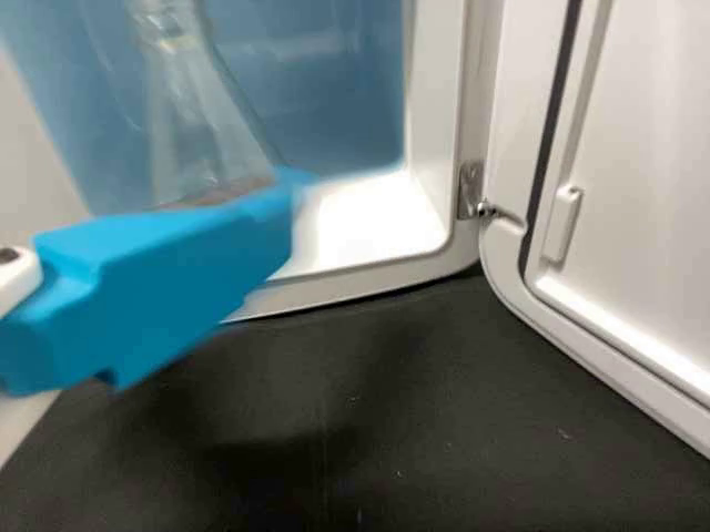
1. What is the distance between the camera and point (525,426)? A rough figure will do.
0.22m.
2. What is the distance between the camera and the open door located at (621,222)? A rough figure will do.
0.19m.
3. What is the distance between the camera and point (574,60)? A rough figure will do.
0.17m.
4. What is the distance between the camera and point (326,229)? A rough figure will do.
0.29m.
